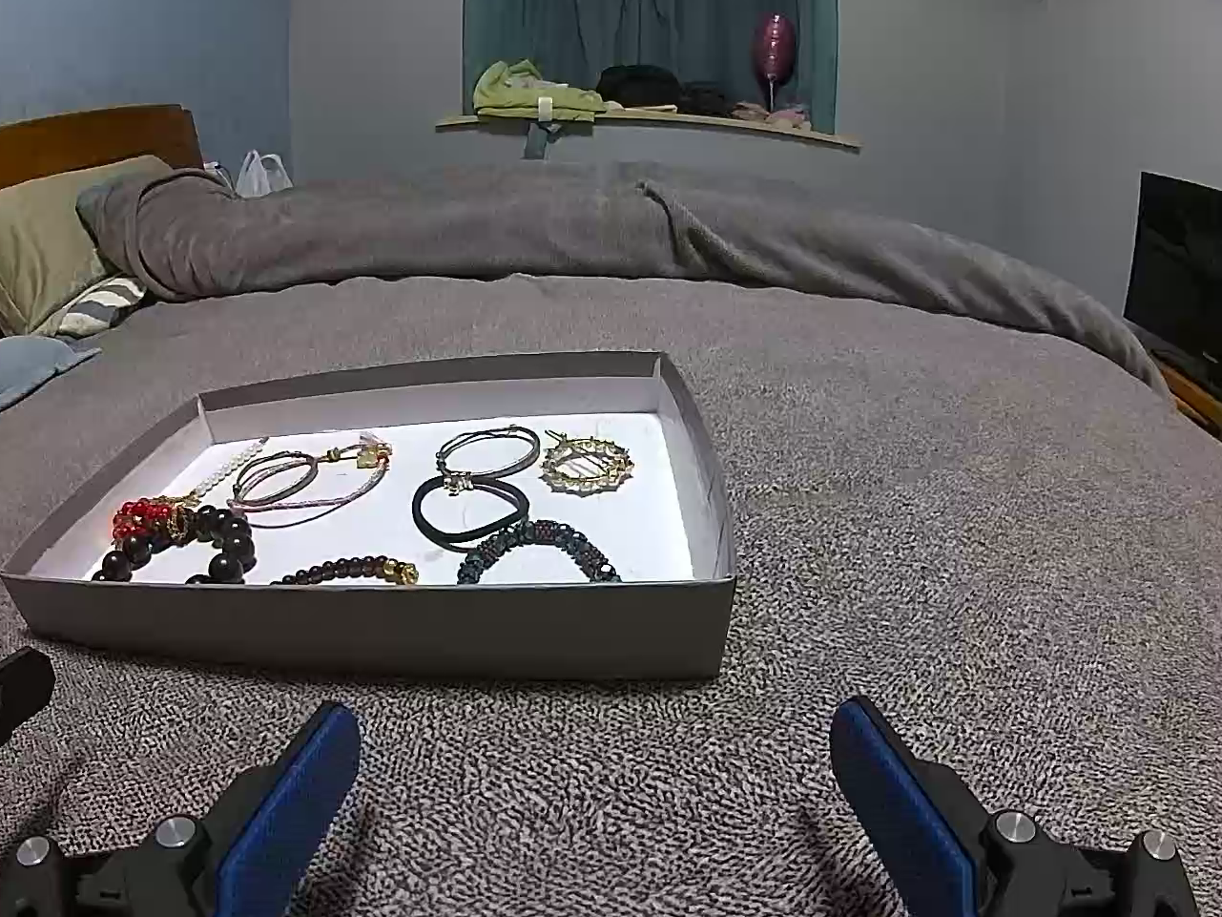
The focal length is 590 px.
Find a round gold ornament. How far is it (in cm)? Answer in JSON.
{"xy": [586, 466], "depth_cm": 26.8}
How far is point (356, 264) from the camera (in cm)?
71.0
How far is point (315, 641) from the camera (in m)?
0.16
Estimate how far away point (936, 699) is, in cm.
14.5
